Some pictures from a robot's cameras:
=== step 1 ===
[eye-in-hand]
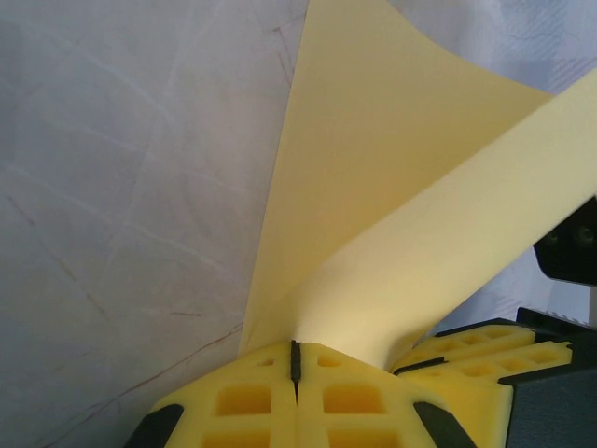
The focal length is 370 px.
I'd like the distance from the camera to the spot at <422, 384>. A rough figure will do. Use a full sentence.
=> As far as I can tell, the spot at <422, 384> is 13 cm from the camera.
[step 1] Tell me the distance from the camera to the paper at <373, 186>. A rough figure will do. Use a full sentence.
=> Seen from the camera, the paper at <373, 186> lies at a depth of 9 cm.
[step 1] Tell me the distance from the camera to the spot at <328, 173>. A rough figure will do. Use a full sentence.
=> The spot at <328, 173> lies at roughly 9 cm from the camera.
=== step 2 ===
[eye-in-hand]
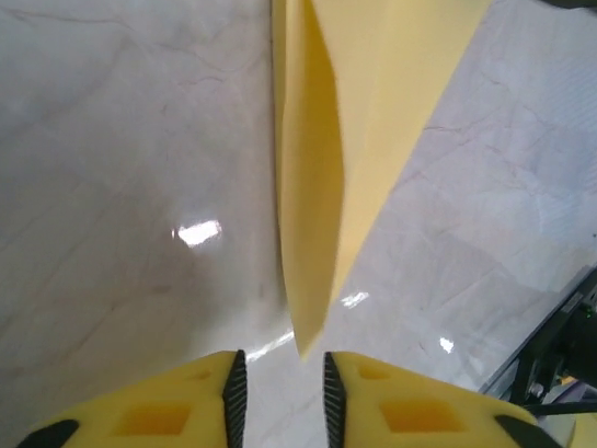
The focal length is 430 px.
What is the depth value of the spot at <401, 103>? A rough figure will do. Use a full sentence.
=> The range from the camera to the spot at <401, 103> is 13 cm.
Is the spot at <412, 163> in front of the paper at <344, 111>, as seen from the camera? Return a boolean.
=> False
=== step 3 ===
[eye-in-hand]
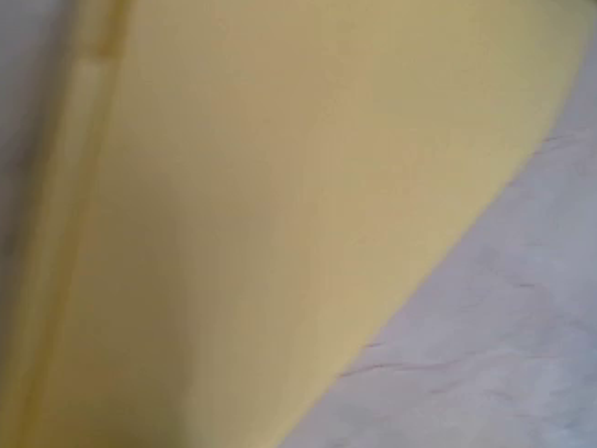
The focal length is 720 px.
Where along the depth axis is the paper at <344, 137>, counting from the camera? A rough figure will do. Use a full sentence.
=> As far as I can tell, the paper at <344, 137> is 10 cm from the camera.
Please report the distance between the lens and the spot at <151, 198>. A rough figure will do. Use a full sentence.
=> From where the picture was taken, the spot at <151, 198> is about 8 cm away.
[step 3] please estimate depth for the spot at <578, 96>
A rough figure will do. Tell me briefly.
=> The depth of the spot at <578, 96> is 14 cm.
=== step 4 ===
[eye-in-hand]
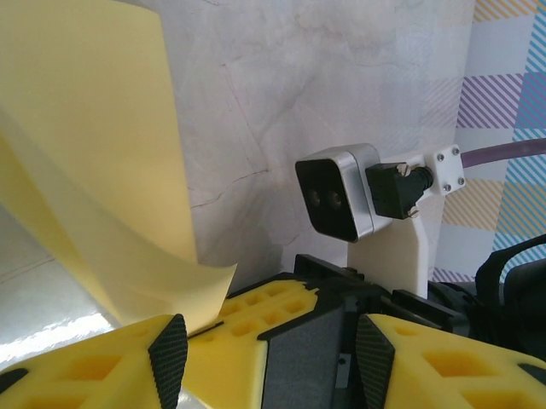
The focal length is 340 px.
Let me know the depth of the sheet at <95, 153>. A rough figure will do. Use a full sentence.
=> Along the camera's viewing axis, the sheet at <95, 153> is 11 cm out.
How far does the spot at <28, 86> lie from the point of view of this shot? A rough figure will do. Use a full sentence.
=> From the lens, the spot at <28, 86> is about 9 cm away.
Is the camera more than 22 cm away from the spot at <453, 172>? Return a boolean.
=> False
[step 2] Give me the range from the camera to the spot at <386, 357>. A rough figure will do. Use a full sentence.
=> From the lens, the spot at <386, 357> is about 17 cm away.
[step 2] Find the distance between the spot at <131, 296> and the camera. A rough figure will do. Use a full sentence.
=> The camera is separated from the spot at <131, 296> by 8 cm.
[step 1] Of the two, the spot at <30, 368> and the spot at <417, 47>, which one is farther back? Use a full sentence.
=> Checking the spot at <30, 368> against the spot at <417, 47>, the farther from the camera turns out to be the spot at <417, 47>.
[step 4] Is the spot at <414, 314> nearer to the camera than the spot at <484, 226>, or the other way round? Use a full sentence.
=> Of the spot at <484, 226> and the spot at <414, 314>, the camera is closer to the spot at <414, 314>.
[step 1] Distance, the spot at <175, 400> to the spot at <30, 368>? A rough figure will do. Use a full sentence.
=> Going straight from the spot at <175, 400> to the spot at <30, 368> covers 2 cm.
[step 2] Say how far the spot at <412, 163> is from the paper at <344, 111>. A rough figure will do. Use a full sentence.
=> The spot at <412, 163> and the paper at <344, 111> are 4 cm apart.
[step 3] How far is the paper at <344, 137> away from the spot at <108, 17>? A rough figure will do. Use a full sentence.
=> The distance of the paper at <344, 137> from the spot at <108, 17> is about 4 cm.
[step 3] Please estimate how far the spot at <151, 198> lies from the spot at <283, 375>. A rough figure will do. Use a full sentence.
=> From the spot at <151, 198> to the spot at <283, 375> it is 4 cm.
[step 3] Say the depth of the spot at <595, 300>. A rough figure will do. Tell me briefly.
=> The depth of the spot at <595, 300> is 19 cm.
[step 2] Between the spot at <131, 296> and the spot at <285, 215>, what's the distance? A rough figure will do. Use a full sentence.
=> distance from the spot at <131, 296> to the spot at <285, 215> is roughly 4 cm
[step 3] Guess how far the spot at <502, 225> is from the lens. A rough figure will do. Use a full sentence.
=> The z-distance from the camera to the spot at <502, 225> is 14 cm.
